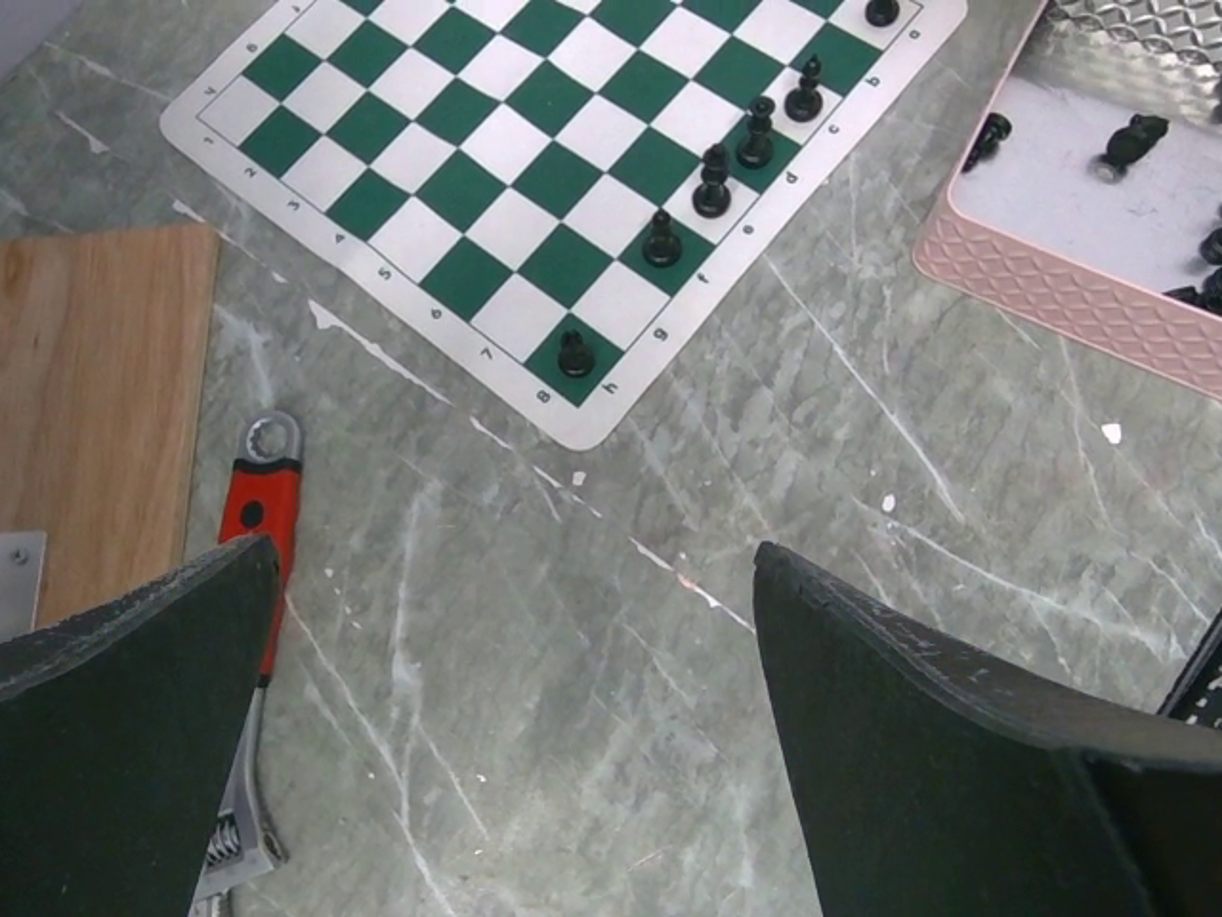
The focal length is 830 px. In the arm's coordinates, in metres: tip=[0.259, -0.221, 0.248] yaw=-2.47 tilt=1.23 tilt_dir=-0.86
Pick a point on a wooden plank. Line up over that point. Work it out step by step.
Wooden plank: at (4, 405)
Where the gripper would land: (594, 678)
Error right in the picture ≈ -0.308 m
Error up in the picture ≈ 0.136 m
Picture right, in the arm's axes = (cos(yaw), sin(yaw)) = (cos(-2.47), sin(-2.47)) = (-0.783, -0.622)
Picture up, in the arm's axes = (-sin(yaw), cos(yaw)) = (0.622, -0.783)
Move = error right × picture right + error up × picture up = -0.308 × (-0.783, -0.622) + 0.136 × (0.622, -0.783) = (0.326, 0.085) m
New position = tip + move = (0.259, -0.221) + (0.326, 0.085) = (0.585, -0.136) m
Distance to move = √(0.326² + 0.085²) = 0.337 m
Already lined up (within 0.02 m)? 0.337 ≥ 0.02, so no
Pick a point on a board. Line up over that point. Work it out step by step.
Board: at (461, 138)
Where the gripper would land: (594, 678)
Error right in the picture ≈ -0.071 m
Error up in the picture ≈ 0.290 m
Picture right, in the arm's axes = (cos(yaw), sin(yaw)) = (cos(-2.47), sin(-2.47)) = (-0.783, -0.622)
Picture up, in the arm's axes = (-sin(yaw), cos(yaw)) = (0.622, -0.783)
Move = error right × picture right + error up × picture up = -0.071 × (-0.783, -0.622) + 0.290 × (0.622, -0.783) = (0.236, -0.183) m
New position = tip + move = (0.259, -0.221) + (0.236, -0.183) = (0.495, -0.404) m
Distance to move = √(0.236² + (-0.183)²) = 0.299 m
Already lined up (within 0.02 m)? 0.299 ≥ 0.02, so no
